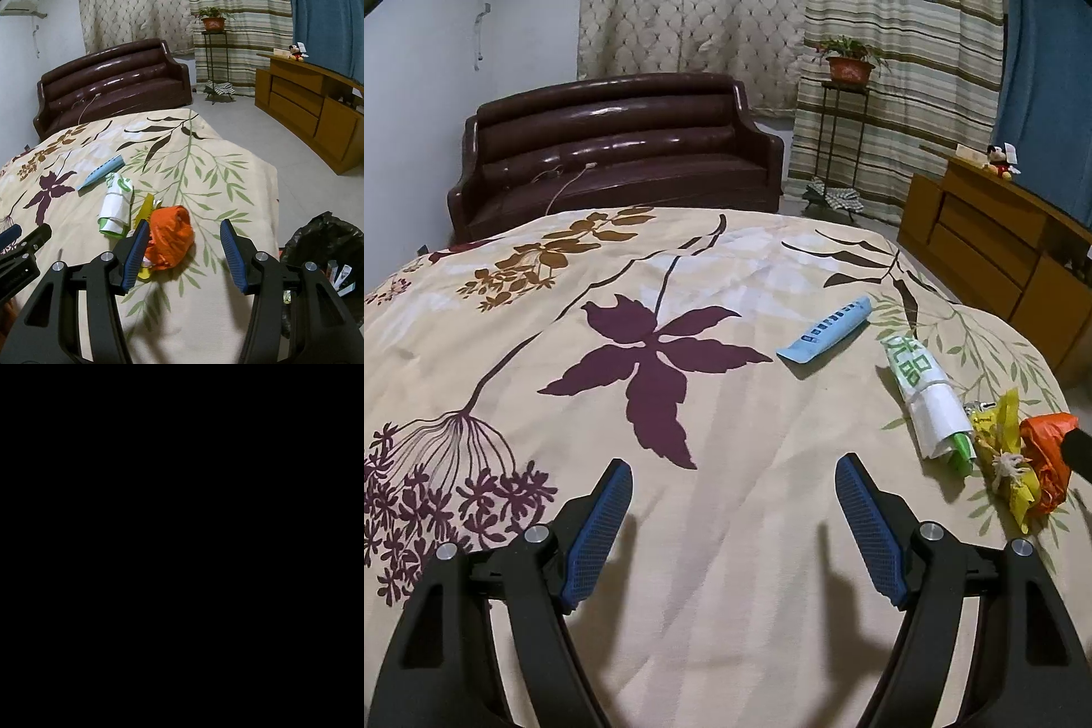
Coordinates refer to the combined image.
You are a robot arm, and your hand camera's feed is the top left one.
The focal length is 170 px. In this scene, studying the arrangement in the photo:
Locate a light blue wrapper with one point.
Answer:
(102, 173)

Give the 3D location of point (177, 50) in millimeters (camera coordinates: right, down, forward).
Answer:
(-79, -1919, 2006)

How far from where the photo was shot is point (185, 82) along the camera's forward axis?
5.976 ft

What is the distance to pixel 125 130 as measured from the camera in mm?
379

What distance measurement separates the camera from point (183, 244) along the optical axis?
5.22 inches

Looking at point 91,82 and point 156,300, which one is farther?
point 91,82

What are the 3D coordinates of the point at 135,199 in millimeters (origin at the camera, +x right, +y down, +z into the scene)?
(-57, 21, 207)

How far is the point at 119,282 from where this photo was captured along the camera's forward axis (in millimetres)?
61

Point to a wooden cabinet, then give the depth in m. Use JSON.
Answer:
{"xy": [314, 98], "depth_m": 0.922}

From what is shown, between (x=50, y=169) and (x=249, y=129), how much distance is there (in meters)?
1.542

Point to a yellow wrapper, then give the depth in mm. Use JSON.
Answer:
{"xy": [146, 208], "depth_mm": 165}

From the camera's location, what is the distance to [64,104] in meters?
1.646

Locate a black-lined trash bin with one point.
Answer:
[336, 263]

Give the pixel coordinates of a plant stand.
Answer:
(214, 32)

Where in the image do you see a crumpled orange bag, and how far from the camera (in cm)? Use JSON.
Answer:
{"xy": [171, 238], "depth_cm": 12.8}

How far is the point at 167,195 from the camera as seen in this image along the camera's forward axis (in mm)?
204

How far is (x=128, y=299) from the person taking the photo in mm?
121

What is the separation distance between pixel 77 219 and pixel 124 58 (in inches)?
95.69

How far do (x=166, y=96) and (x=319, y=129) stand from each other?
1613mm

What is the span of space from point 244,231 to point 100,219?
0.144 meters

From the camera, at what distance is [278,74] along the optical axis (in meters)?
1.197

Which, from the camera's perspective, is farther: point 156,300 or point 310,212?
point 310,212

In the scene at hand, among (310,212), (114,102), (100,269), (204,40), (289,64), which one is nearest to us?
(100,269)
